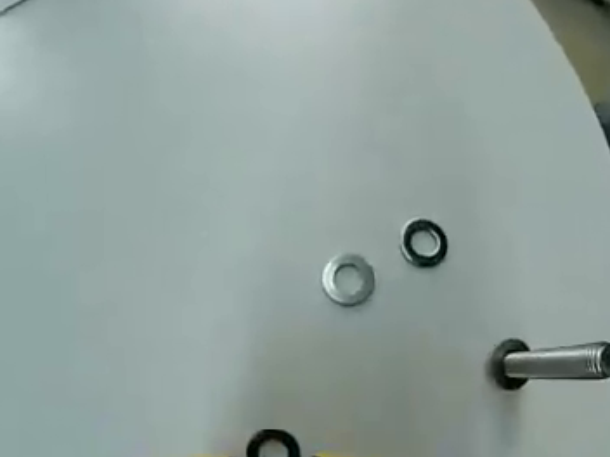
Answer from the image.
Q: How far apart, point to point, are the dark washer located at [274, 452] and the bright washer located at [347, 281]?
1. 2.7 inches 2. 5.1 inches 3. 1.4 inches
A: 1
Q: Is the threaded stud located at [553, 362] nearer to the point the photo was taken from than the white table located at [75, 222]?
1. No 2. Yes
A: 2
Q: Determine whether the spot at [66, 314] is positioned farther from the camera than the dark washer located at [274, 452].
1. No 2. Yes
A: 2
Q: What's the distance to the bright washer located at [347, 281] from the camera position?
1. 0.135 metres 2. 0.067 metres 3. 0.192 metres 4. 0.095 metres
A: 1
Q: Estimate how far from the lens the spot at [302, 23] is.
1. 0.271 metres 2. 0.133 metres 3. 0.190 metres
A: 3
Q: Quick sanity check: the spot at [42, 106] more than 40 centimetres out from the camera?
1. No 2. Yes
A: 1
